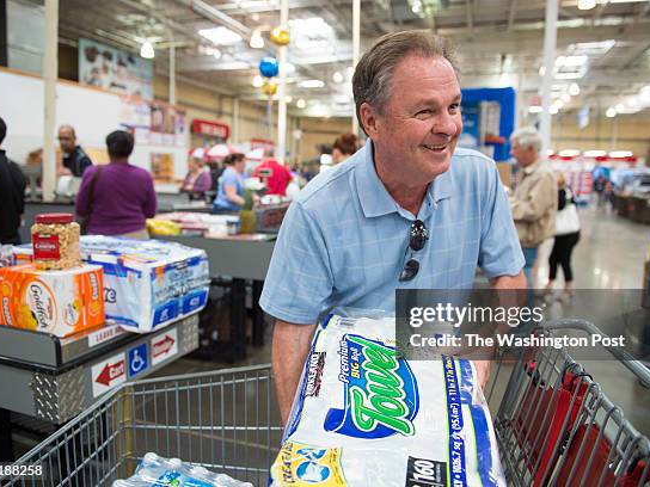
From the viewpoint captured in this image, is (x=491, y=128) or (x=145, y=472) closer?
(x=145, y=472)

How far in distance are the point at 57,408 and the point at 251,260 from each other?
6.95 ft

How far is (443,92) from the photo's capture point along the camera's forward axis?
1.13 meters

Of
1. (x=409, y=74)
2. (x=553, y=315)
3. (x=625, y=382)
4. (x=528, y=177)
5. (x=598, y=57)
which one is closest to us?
(x=409, y=74)

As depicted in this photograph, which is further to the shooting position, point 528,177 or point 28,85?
point 28,85

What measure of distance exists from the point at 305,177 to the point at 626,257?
42.0 feet

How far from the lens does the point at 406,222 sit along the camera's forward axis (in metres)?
1.32

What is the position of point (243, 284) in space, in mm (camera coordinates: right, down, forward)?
(-642, 323, 4041)

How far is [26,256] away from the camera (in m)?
2.01

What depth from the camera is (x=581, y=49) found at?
15.3m

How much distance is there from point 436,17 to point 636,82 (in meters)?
11.9

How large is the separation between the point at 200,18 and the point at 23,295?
12896mm

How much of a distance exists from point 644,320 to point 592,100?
26579 millimetres

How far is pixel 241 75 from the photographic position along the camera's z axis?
21174 mm

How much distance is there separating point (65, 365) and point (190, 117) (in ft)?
74.0

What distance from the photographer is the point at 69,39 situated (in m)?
15.7

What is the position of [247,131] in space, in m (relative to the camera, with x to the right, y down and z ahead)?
(-4.21, -6.11, 28.18)

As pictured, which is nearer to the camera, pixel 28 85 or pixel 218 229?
pixel 218 229

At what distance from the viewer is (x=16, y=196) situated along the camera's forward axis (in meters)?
3.43

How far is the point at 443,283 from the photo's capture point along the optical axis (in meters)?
1.36

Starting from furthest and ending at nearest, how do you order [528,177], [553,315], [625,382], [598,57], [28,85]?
[598,57] > [28,85] > [553,315] > [528,177] > [625,382]

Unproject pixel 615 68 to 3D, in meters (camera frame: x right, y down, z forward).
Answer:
(10.40, -6.25, 18.28)

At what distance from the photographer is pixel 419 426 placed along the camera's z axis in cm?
85
